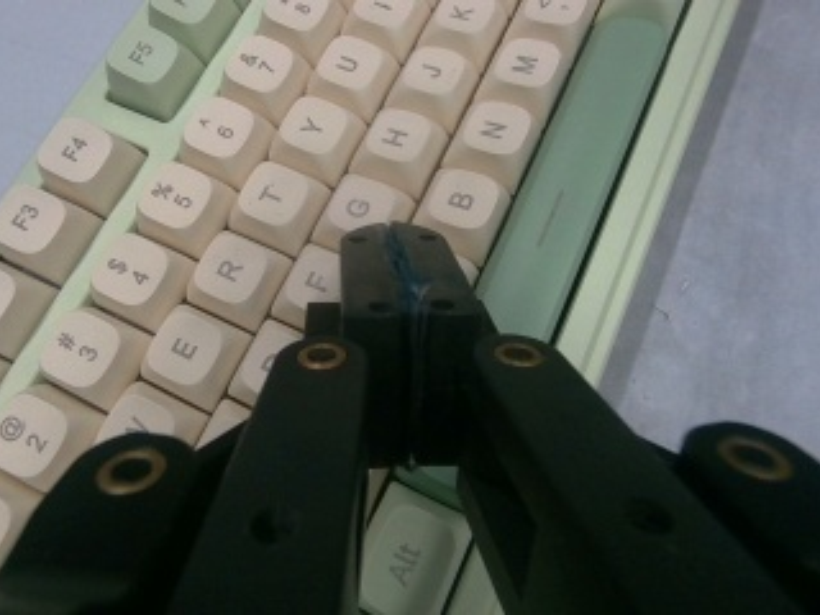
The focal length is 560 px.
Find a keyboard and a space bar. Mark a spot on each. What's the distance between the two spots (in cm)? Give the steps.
Keyboard: pixel (278, 121), depth ≈ 12.9 cm
Space bar: pixel (529, 272), depth ≈ 11.0 cm
Difference in the image plane ≈ 6.4 cm
Depth difference = 12.9 - 11.0 = 1.9 cm
Straight-line distance = √(difference in the image plane² + depth difference²) = √(6.4² + 1.9²) = 6.7 cm
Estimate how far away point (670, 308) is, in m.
0.131
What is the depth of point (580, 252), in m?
0.114
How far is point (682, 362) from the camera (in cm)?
12.7
